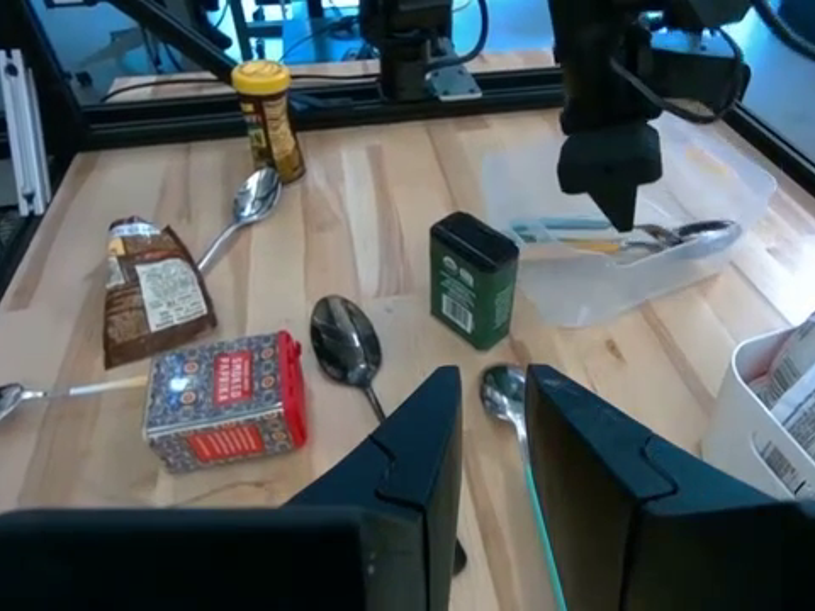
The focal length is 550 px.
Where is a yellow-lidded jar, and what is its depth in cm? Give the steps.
Location: (260, 77)
Opposite edges: (257, 62), (287, 182)
Span in the image = sqrt((287 - 257)^2 + (182 - 62)^2) = 124 px
True span ≈ 10.9 cm
Depth = focal length * true span / span in the image = 550 * 10.9 / 124 = 48.3 cm
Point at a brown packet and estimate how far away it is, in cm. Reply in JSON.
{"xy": [158, 306], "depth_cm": 40.7}
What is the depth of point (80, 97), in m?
0.602
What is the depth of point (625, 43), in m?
0.348
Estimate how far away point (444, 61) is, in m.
0.649
